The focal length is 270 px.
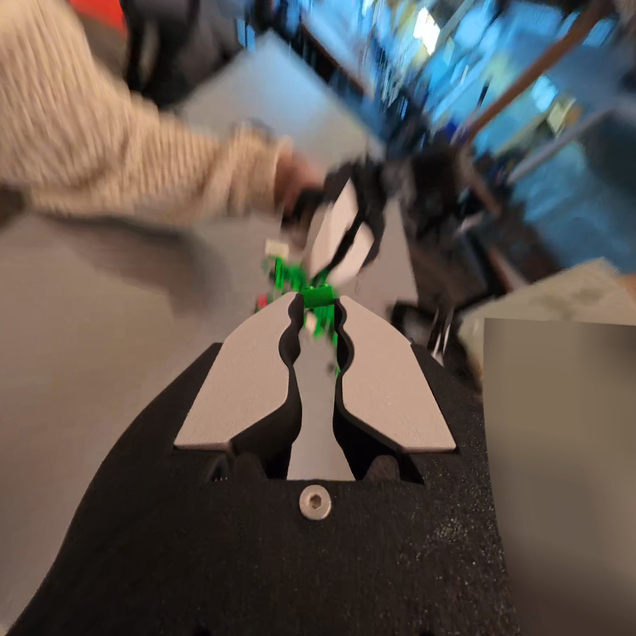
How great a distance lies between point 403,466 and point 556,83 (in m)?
7.629

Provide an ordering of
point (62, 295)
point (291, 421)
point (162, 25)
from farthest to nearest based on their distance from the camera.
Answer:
point (162, 25) → point (62, 295) → point (291, 421)

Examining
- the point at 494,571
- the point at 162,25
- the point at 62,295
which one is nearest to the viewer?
the point at 494,571

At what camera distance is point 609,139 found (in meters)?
3.859

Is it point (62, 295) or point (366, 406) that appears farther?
point (62, 295)

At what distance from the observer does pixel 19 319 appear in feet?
0.755

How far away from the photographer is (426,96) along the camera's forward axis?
436.3 cm

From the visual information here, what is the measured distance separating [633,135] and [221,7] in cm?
535.7

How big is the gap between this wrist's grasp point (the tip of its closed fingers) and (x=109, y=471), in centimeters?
10.6

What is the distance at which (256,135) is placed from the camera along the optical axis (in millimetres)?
284

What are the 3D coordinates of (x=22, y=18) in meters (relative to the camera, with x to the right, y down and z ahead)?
(-0.207, -0.210, 0.187)

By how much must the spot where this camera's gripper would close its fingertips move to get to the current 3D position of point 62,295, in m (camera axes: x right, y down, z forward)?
(-0.246, -0.012, 0.113)

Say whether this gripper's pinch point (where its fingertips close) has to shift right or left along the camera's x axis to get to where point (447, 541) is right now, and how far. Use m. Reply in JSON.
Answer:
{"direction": "right", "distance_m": 0.021}

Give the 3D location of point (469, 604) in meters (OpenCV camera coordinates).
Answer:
(0.022, 0.041, 0.039)

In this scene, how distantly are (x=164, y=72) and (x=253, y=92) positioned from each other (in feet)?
0.934

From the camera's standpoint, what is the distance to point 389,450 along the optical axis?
0.063 meters

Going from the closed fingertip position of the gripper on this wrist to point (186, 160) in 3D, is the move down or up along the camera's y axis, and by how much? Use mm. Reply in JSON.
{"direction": "up", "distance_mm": 152}

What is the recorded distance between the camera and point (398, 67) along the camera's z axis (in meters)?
4.350

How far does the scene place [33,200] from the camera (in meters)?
0.273

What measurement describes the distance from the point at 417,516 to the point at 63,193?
1.295 feet

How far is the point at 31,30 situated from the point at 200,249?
0.722 ft

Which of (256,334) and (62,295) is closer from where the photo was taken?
(256,334)

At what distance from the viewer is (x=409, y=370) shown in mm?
83

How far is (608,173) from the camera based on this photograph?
370.8 cm

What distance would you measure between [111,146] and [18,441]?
266mm

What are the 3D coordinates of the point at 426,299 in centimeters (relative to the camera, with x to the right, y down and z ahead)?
(109.6, -19.0, 270.4)

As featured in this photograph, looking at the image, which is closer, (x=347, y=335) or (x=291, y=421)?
(x=291, y=421)
